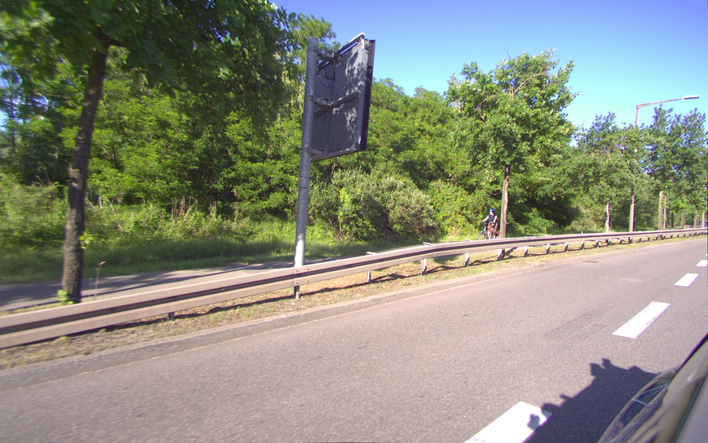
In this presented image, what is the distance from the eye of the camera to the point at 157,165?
12.5m

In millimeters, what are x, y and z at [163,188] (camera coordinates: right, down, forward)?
(-6567, -980, 12969)

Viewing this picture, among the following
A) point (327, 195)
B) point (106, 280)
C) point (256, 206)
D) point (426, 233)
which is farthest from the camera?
point (426, 233)

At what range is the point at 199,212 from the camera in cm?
1429

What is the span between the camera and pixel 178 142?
1309cm

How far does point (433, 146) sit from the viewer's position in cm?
2383

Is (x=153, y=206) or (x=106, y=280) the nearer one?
(x=106, y=280)

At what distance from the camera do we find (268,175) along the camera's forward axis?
15.4m

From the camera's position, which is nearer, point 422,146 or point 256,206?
point 256,206

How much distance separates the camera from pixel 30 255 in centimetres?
830

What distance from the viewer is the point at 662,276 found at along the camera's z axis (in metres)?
9.83

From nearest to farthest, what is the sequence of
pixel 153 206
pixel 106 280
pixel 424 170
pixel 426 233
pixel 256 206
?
pixel 106 280 → pixel 153 206 → pixel 256 206 → pixel 426 233 → pixel 424 170

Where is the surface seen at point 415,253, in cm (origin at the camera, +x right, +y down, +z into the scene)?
(147, 77, 818)

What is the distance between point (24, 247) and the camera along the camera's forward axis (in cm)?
1016

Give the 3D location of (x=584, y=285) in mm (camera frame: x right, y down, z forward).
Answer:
(5290, 1484, 8234)

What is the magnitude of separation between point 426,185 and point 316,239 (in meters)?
14.8

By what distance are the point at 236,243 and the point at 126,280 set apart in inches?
161

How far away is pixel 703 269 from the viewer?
11247 mm

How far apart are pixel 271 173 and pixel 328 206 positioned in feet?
9.03

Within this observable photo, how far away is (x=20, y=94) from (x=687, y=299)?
468 inches

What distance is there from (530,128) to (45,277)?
13079 millimetres

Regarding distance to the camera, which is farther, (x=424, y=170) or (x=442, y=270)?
(x=424, y=170)

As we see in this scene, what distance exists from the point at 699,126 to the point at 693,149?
2.31m
